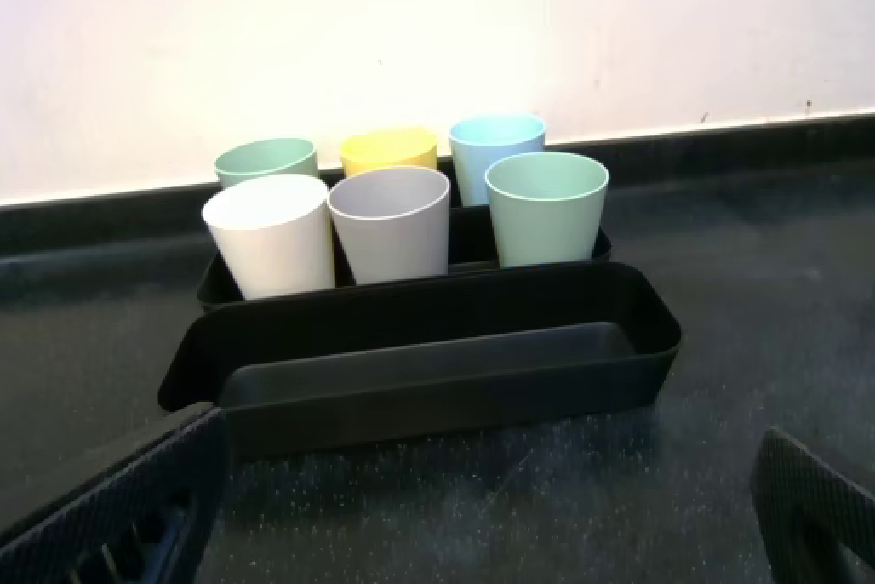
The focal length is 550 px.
Question: Whats the length of the black tray seen at [400, 360]
Measure in cm. Round it.
Answer: approx. 26 centimetres

Question: The black tray seen at [400, 360] and the yellow cup: which one is nearer to the camera?
Answer: the black tray

